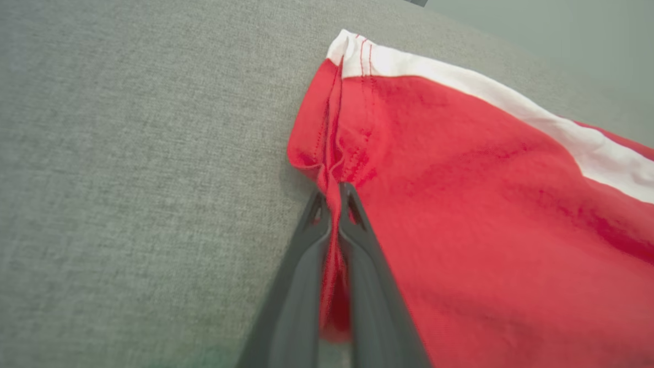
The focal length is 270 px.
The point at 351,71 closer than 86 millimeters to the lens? No
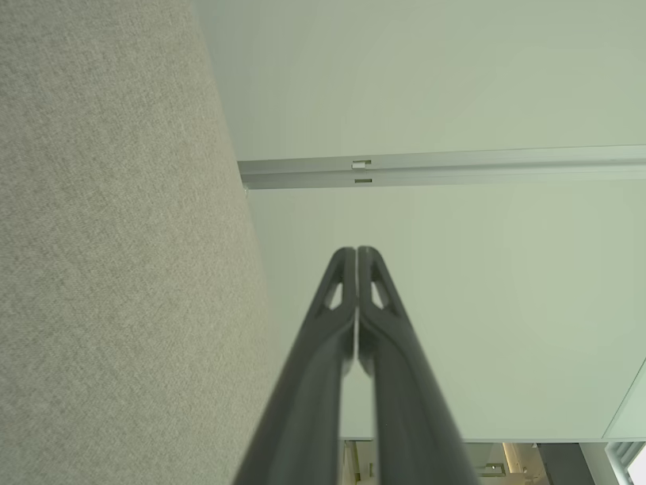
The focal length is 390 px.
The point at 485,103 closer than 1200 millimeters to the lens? Yes
